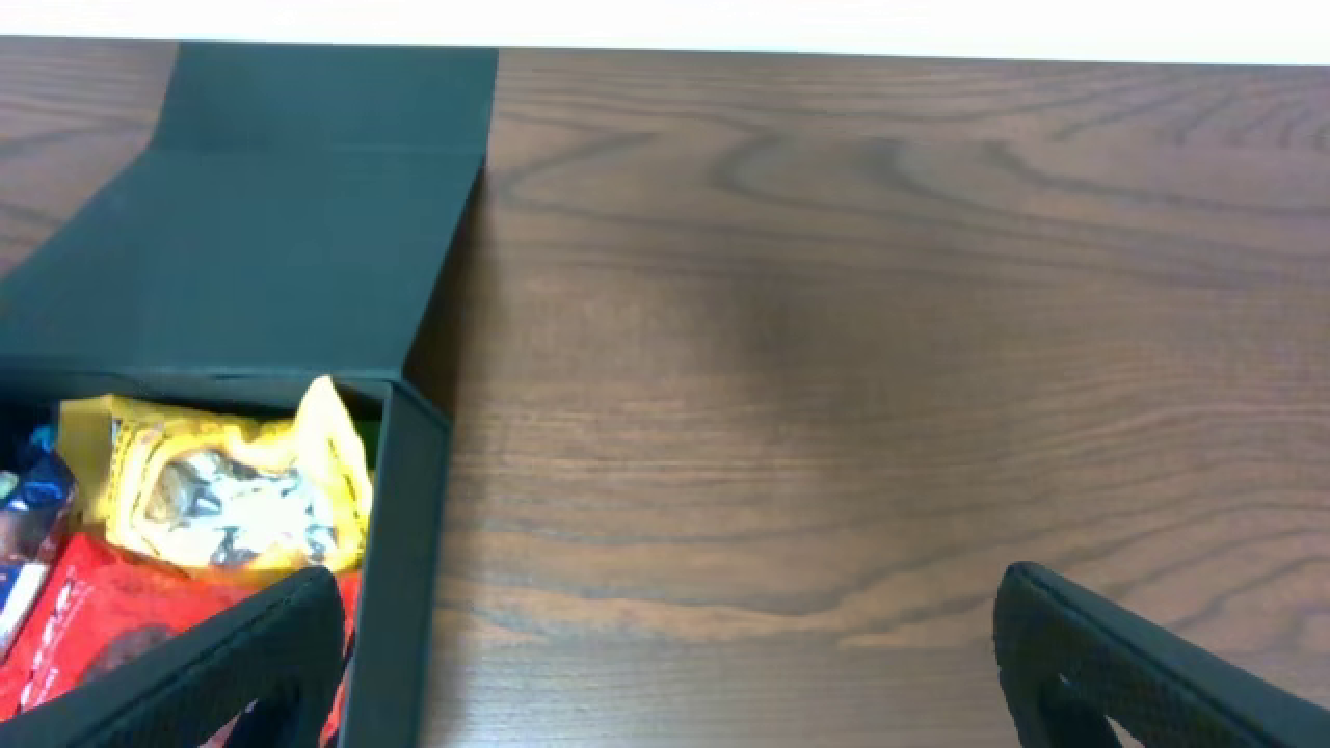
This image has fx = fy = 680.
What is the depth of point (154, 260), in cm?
32.0
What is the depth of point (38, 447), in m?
0.292
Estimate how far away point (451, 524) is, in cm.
33.6
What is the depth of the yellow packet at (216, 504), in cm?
28.8
